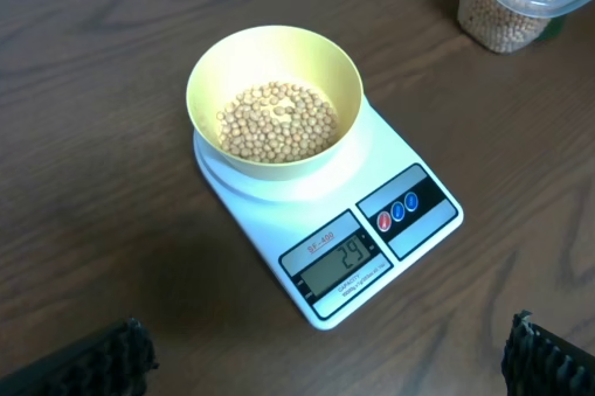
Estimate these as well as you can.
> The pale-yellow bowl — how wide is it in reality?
About 11.6 centimeters
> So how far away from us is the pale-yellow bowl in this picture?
About 28.9 centimeters
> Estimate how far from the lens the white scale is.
About 28.8 centimeters
